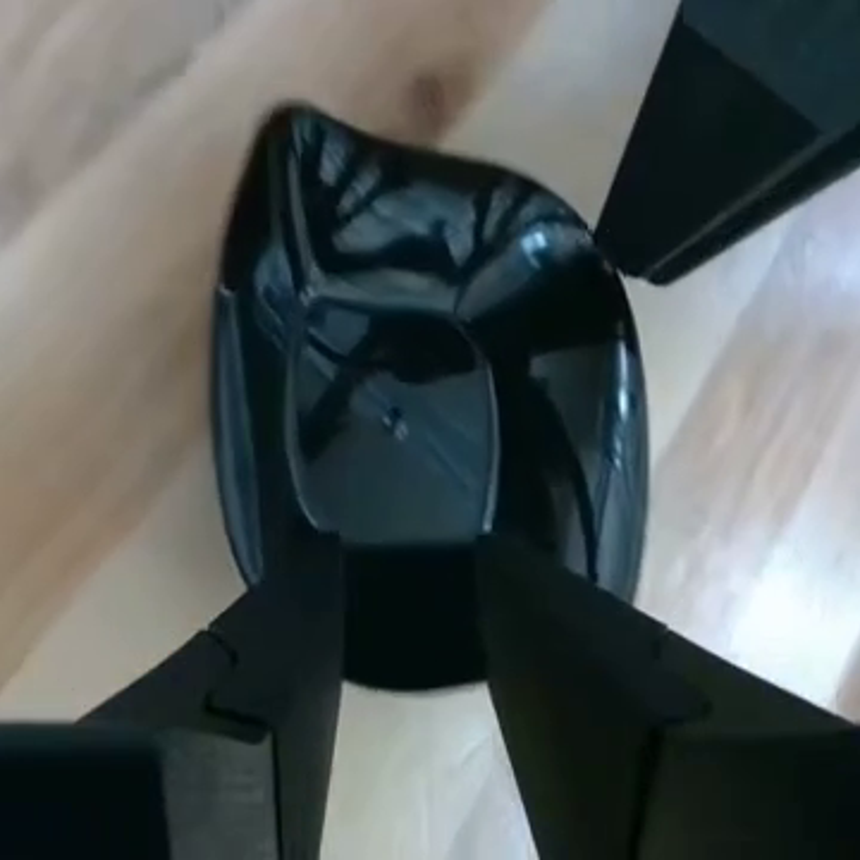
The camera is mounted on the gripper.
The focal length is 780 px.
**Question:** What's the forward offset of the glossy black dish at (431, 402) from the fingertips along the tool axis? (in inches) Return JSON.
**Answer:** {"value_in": 0.7}

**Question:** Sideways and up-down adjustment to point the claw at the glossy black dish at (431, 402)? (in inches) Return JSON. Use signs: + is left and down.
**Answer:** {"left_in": -0.1, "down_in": -0.8}

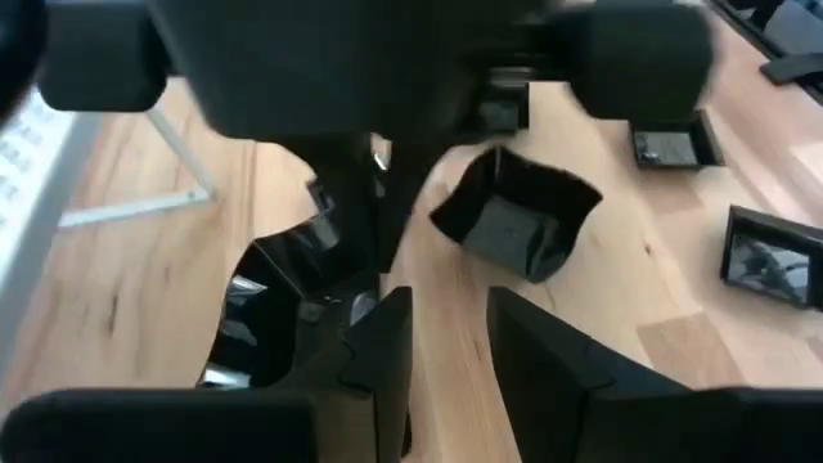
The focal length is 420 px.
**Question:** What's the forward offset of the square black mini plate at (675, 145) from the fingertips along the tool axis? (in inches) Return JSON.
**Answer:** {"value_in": 9.1}

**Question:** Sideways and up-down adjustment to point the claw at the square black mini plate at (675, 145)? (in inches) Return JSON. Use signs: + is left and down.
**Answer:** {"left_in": -7.6, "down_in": -0.4}

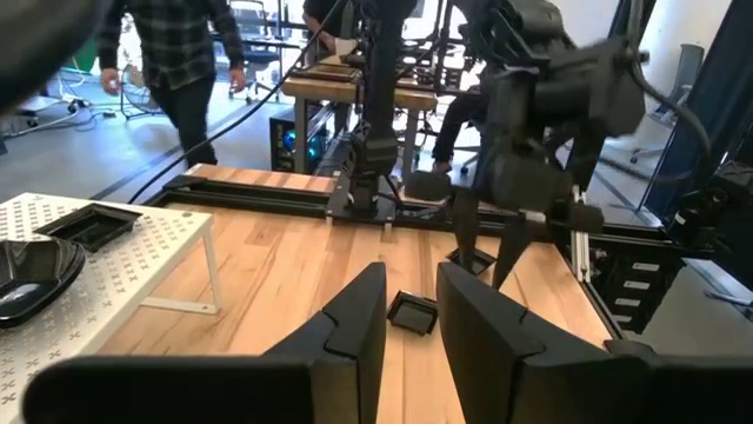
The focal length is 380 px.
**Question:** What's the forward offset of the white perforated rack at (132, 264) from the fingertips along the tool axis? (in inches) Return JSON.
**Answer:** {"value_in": 7.9}

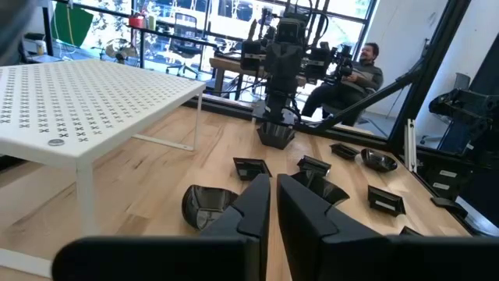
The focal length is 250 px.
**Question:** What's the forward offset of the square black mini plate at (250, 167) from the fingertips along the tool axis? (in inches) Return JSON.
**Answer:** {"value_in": 12.9}

